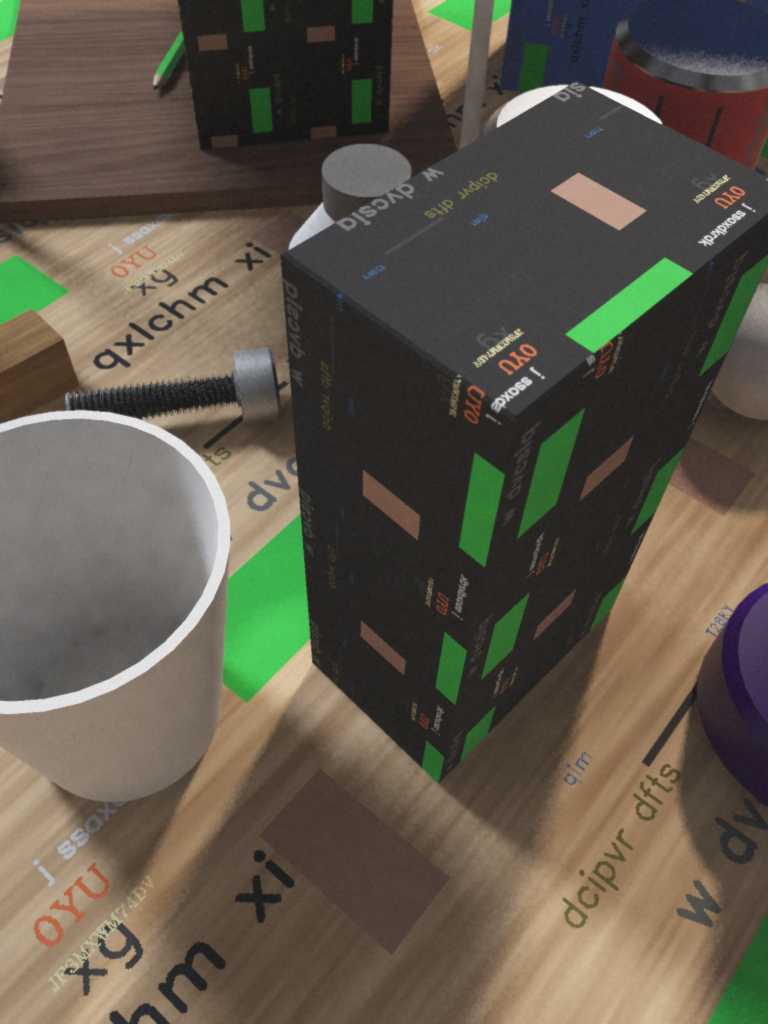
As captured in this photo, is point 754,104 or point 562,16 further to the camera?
point 562,16

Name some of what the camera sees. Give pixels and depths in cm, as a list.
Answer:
- bolt (152, 401): 37.7 cm
- box (504, 401): 16.3 cm

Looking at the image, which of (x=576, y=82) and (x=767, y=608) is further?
(x=767, y=608)

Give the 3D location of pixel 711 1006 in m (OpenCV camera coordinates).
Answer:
(0.095, 0.144, 0.270)

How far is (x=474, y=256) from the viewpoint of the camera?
0.18 metres

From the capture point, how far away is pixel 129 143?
0.49 m

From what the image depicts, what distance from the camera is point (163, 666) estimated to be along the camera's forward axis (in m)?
0.22

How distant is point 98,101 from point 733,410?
0.38 meters

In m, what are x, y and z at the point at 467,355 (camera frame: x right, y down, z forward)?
(0.015, -0.028, 0.169)

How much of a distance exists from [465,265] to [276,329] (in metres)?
0.26

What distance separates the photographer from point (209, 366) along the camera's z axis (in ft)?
1.36

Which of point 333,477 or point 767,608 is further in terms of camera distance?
point 767,608

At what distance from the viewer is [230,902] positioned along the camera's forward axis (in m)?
0.28

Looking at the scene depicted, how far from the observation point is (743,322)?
0.37 m

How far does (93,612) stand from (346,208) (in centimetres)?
16.2

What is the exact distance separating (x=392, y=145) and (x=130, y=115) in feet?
0.47

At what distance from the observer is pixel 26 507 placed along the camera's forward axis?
0.915ft

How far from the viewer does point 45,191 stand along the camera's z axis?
46.6 centimetres
